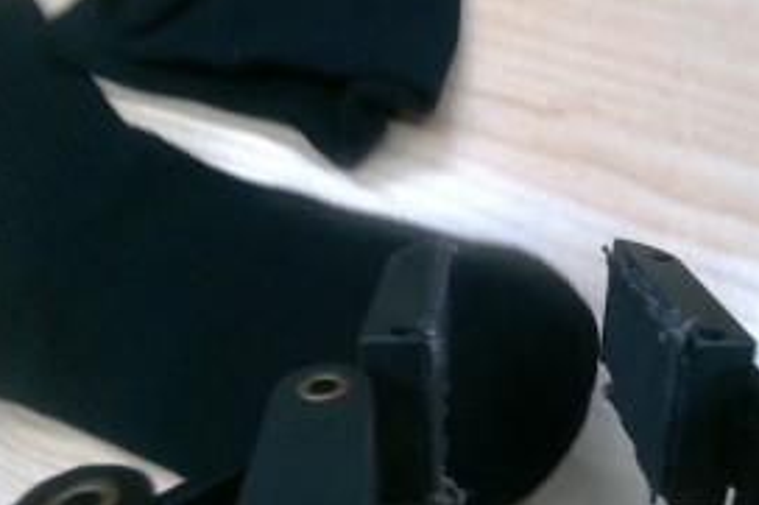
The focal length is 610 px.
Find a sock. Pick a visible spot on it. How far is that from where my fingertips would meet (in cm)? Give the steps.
Where the fingertips would meet: pixel (515, 311), depth ≈ 11.2 cm
Sock: pixel (288, 26), depth ≈ 19.4 cm
Ahead = object depth - fingertip depth = 19.4 - 11.2 = 8.2 cm
Right of the fingertips ≈ -6.6 cm
Down from the fingertips ≈ -8.5 cm
Total distance = sqrt(ahead^2 + right^2 + down^2) = sqrt(8.2^2 + (-6.6)^2 + (-8.5)^2) = 13.5 cm
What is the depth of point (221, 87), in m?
0.193
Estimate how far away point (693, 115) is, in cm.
18.7
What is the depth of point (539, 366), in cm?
14.4
